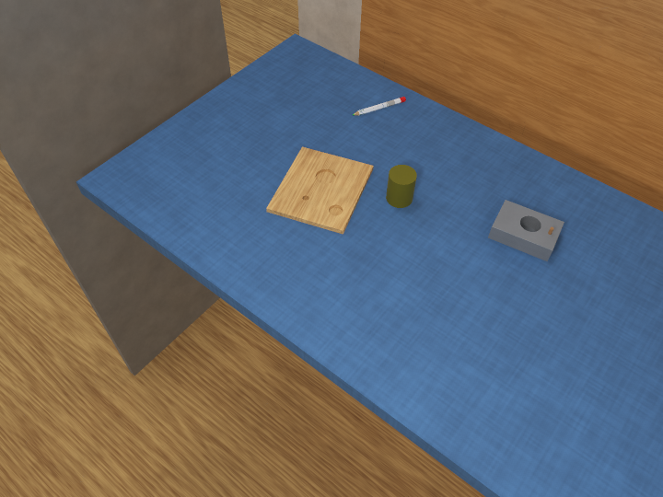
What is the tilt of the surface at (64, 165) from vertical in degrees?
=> 0
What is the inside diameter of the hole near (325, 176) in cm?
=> 3.0
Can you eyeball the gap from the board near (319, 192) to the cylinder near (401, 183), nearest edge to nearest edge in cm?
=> 3.4
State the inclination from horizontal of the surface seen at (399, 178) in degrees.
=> 1
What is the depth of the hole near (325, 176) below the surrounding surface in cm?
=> 0.6
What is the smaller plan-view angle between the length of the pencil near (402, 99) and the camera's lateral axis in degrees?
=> 25
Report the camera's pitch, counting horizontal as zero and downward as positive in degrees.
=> 53
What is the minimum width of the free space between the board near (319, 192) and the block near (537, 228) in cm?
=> 19.1
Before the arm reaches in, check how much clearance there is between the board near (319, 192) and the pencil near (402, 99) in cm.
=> 10.3
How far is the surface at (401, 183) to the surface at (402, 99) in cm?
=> 23.8
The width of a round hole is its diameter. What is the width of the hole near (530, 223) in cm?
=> 2.8
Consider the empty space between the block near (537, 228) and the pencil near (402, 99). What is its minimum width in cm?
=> 27.0
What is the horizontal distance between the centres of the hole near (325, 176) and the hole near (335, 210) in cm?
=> 6.8
